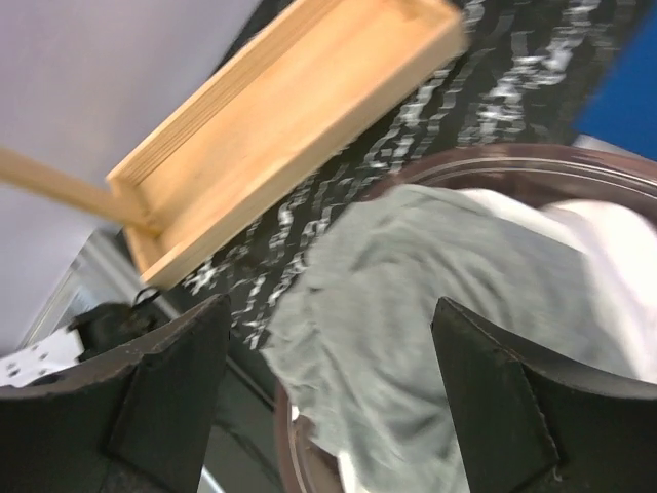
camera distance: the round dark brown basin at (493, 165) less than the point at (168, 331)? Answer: No.
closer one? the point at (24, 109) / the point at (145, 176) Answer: The point at (24, 109).
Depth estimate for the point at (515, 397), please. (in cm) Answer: 8.2 cm.
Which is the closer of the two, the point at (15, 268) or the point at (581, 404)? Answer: The point at (581, 404).
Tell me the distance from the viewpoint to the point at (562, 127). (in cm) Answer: 47.0 cm.
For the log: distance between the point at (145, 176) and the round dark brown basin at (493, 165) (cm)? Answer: 59.4 cm.
